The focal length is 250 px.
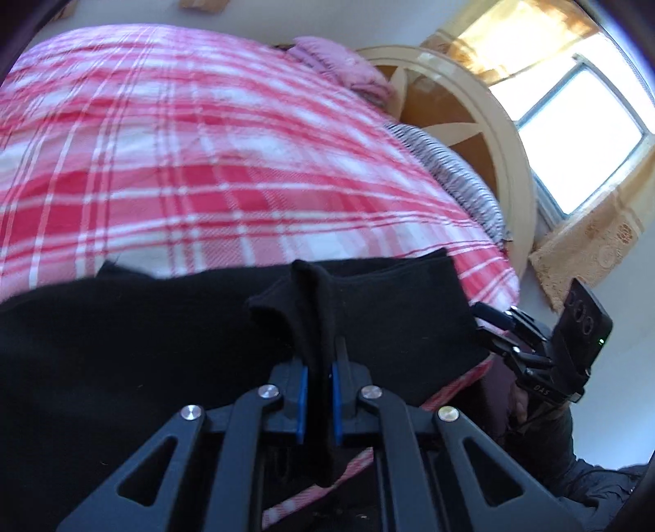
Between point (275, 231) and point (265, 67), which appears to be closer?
point (275, 231)

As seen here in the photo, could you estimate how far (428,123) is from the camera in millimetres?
1027

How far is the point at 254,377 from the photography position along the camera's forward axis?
0.121m

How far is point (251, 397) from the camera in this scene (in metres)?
0.073

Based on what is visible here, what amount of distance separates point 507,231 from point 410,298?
3.280 ft

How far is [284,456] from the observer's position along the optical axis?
98 millimetres

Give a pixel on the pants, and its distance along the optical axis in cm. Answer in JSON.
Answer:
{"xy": [143, 348], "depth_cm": 10.0}

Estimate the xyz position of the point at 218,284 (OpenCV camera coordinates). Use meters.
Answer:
(-0.059, 0.003, 0.137)

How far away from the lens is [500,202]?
85.5 cm

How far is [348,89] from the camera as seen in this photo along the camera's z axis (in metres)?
0.901

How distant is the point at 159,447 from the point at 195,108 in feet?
1.200

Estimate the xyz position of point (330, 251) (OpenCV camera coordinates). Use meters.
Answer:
(0.010, -0.026, 0.238)

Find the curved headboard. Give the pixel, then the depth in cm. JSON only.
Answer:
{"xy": [471, 115], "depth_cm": 84.3}

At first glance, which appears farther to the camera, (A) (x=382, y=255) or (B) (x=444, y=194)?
(B) (x=444, y=194)

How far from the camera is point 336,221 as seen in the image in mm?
266

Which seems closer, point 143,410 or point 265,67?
point 143,410

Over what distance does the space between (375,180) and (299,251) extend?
252mm

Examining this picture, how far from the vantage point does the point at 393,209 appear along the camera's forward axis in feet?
1.128
